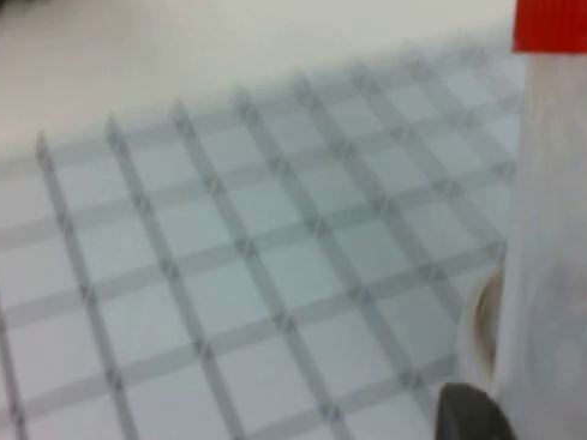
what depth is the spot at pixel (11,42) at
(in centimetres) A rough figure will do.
49 cm.
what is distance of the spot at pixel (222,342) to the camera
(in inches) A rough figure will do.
13 in.
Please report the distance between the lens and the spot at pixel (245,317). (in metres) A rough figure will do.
0.34 m.
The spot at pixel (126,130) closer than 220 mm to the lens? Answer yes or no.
No.
